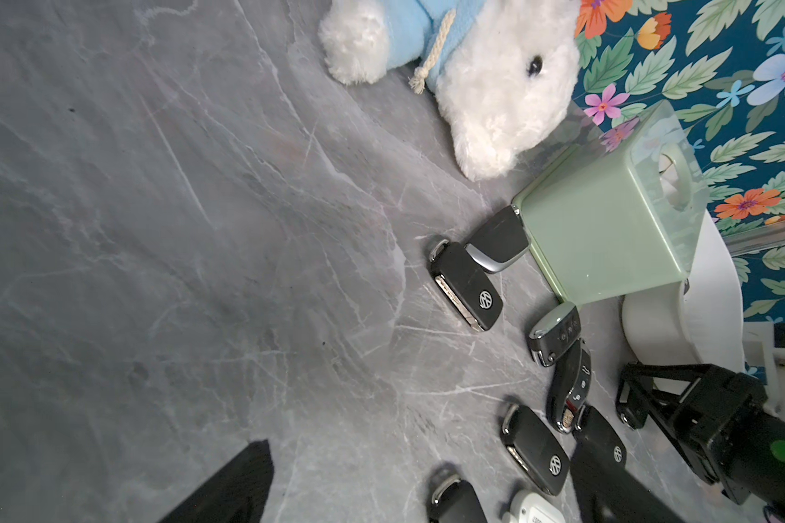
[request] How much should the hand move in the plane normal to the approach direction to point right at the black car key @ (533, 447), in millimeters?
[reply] The sideways and vertical offset from the gripper's axis to the black car key @ (533, 447) is 76 millimeters to the right and 114 millimeters down.
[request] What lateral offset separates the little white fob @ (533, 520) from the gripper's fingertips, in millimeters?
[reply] Approximately 73 millimeters to the right.
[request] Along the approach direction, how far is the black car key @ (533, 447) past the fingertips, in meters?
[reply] Roughly 0.09 meters.
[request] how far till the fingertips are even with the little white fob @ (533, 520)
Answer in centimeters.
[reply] The little white fob @ (533, 520) is 6 centimeters ahead.
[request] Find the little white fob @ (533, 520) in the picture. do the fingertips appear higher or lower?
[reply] In the picture, the fingertips appear higher than the little white fob @ (533, 520).
